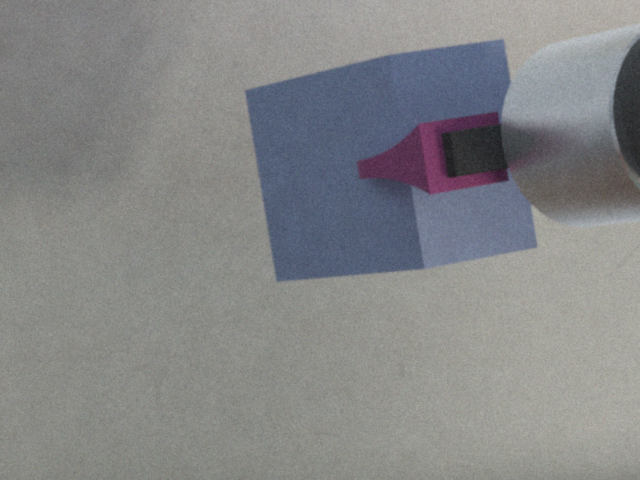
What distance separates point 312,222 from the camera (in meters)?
0.911

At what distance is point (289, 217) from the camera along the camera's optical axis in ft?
3.039

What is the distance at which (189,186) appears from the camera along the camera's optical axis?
1.097m

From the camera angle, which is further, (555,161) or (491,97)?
(491,97)

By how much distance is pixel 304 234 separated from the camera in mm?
918

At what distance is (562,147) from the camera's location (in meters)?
0.756

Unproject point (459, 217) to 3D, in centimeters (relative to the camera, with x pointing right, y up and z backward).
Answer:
(5.0, 0.8, -85.3)

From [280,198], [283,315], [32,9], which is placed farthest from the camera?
[283,315]

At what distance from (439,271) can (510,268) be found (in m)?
0.035

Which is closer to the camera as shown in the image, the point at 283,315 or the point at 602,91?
the point at 602,91

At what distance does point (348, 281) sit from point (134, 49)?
17.4 centimetres

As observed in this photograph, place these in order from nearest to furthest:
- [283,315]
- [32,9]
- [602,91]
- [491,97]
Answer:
[602,91], [491,97], [32,9], [283,315]

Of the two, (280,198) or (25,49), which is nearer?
(280,198)

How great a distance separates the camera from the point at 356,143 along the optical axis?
0.872 m

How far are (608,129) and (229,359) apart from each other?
46.5cm

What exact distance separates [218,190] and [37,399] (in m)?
0.154

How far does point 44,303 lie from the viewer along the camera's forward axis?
1131mm

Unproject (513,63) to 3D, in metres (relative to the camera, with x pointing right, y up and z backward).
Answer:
(0.088, 0.080, -1.076)

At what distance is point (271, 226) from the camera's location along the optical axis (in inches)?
37.03

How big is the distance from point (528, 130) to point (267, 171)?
0.189m

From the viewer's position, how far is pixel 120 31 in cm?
103.7

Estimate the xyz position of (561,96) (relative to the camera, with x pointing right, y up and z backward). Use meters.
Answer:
(0.077, 0.046, -0.756)
